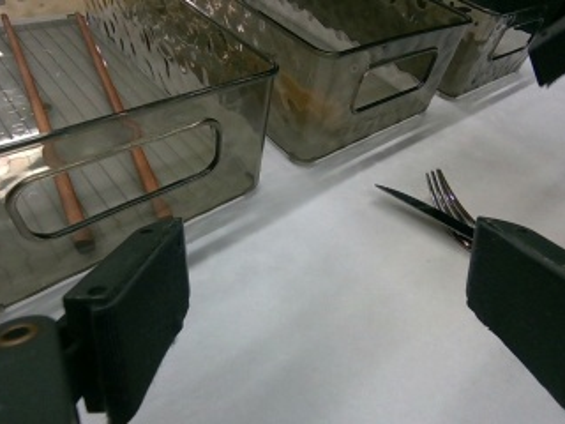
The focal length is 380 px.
In this picture, how far from the camera is the fork tines seen at [447, 195], in centimeters?
From the lens, the fork tines seen at [447, 195] are about 24 centimeters away.
Say the depth of the spot at pixel [105, 241]. Give it in centimeters.
The picture puts the spot at pixel [105, 241] at a depth of 17 centimeters.
How much farther than the spot at pixel [179, 108] is the spot at pixel [431, 248] from the camera, in centimeters?
The difference in camera distance, the spot at pixel [431, 248] minus the spot at pixel [179, 108], is 7 centimeters.
Say the depth of the spot at pixel [436, 234]. Give it in centimeters.
In this image, the depth of the spot at pixel [436, 234] is roughly 23 centimeters.
